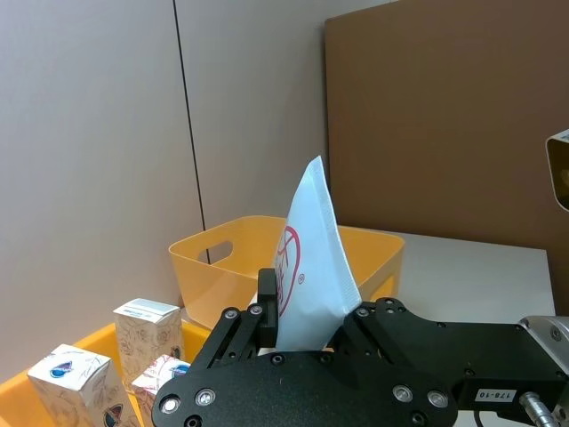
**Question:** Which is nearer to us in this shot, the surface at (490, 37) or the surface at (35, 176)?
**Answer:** surface at (35, 176)

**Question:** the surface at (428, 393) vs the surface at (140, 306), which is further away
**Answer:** surface at (140, 306)

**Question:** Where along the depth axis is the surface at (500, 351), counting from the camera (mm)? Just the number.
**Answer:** 134

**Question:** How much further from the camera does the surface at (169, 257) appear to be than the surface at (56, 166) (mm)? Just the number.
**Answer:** 148

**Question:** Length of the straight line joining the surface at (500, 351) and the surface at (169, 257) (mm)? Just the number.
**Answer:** 485

